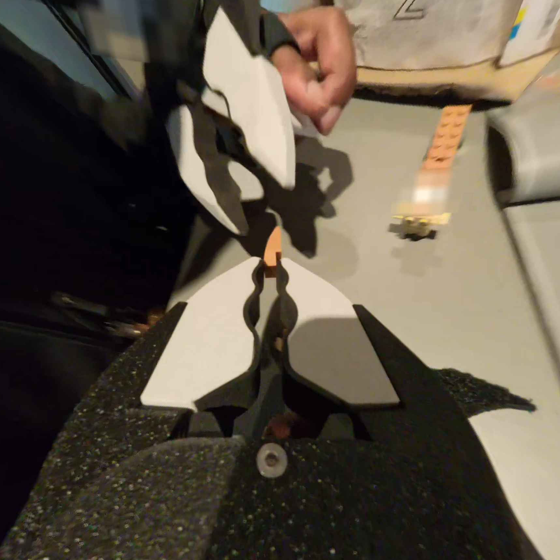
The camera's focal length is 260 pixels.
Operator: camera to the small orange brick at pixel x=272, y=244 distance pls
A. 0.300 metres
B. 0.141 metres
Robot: B.
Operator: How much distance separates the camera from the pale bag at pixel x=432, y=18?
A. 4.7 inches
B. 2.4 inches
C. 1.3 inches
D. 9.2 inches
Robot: D.
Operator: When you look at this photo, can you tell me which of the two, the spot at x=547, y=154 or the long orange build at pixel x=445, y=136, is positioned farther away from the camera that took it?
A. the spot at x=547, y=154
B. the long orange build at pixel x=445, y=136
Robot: B.
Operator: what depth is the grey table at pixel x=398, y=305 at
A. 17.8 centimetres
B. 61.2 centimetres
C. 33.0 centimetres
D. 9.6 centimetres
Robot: A.
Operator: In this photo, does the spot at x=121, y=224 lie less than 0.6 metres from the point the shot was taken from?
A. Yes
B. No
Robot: A.
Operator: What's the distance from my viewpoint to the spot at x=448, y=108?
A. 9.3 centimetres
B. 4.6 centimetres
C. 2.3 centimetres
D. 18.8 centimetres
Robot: D.
